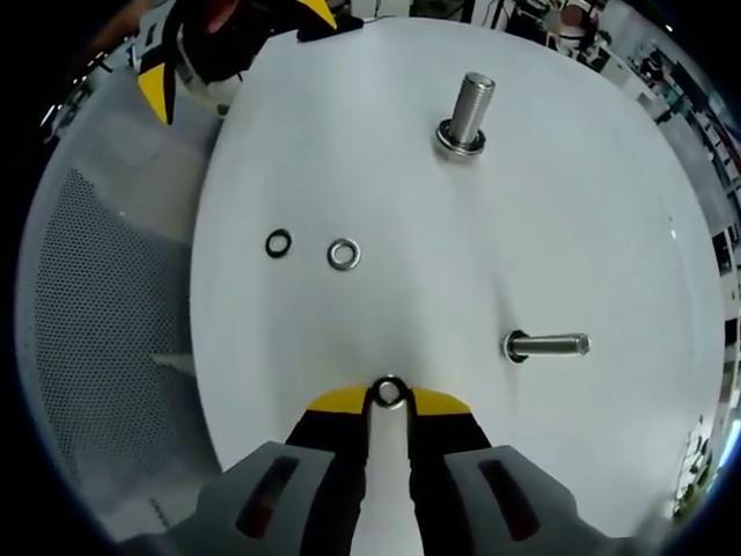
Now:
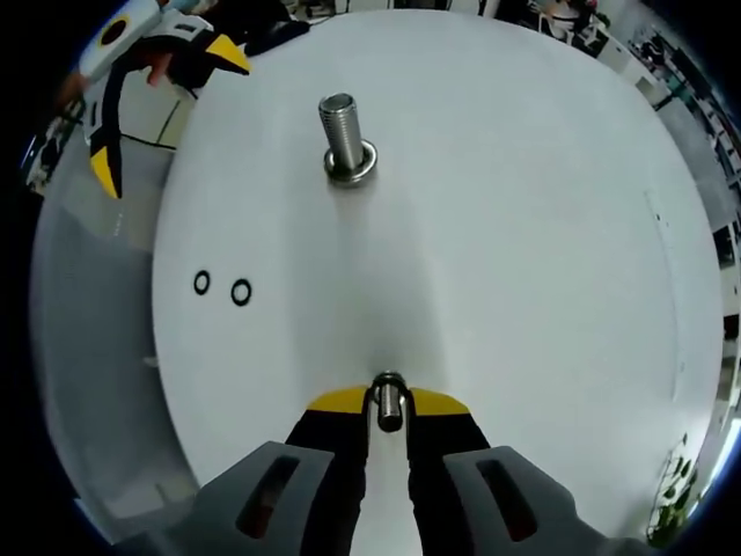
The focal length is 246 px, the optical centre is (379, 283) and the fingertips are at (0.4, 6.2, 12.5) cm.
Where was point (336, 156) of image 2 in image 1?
[455, 129]
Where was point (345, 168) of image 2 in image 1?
[459, 143]
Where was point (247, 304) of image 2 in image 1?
[348, 268]
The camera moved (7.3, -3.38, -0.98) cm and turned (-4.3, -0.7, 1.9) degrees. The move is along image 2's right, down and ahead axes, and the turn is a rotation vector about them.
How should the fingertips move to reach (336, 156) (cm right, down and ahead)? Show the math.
Same point in image 1: (455, 129)
Lens distortion: too large to triangulate
Depth by eye ≈ 13.5 cm
Right of the camera ≈ -2.7 cm
Down from the camera ≈ -7.8 cm
From the fingertips = (right, down, depth) − fingertips = (-2.7, -7.8, 13.5) − (0.4, 6.2, 12.5) = (-3.1, -14.0, 1.0) cm
If I closed now, would that point be between the fingertips? no
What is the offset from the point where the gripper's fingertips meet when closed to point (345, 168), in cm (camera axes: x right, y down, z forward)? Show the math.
Same point in image 1: (459, 143)
Lens distortion: too large to triangulate
Depth by eye ≈ 14.3 cm
Right of the camera ≈ -2.2 cm
Down from the camera ≈ -7.3 cm
From the fingertips = (right, down, depth) − fingertips = (-2.2, -7.3, 14.3) − (0.4, 6.2, 12.5) = (-2.6, -13.5, 1.8) cm
If I closed now, would that point be between the fingertips? no
